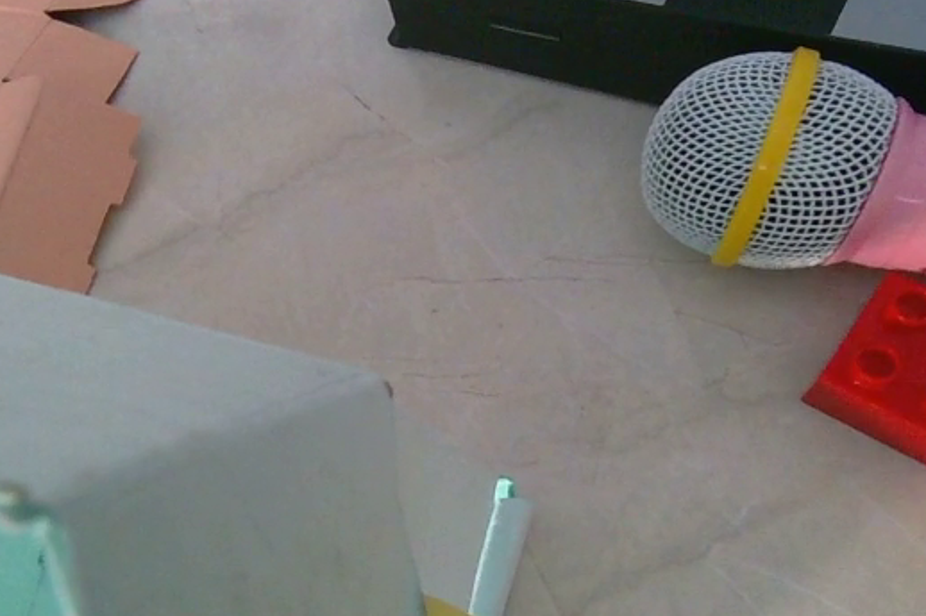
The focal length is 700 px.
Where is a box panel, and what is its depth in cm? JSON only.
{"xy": [167, 531], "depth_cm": 4.4}
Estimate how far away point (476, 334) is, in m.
0.212
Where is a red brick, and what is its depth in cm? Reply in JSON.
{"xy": [900, 361], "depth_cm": 15.5}
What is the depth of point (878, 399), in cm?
15.5
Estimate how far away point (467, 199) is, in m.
0.227
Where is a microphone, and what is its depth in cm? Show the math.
Pixel: (766, 165)
Opposite edges: (796, 267), (799, 49)
Size in pixels = √((799 − 796)² + (267 − 49)²) = 218 px
Physical size ≈ 4.9 cm
Distance = focal length × physical size ÷ size in pixels = 700 × 4.9 ÷ 218 = 15.7 cm
